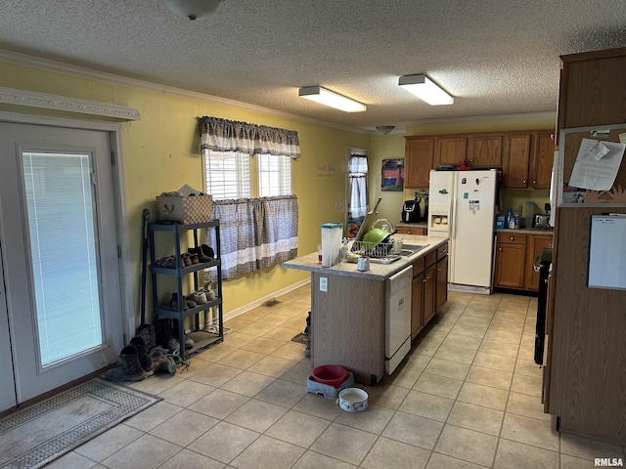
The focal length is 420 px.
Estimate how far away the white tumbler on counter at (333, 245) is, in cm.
322.5
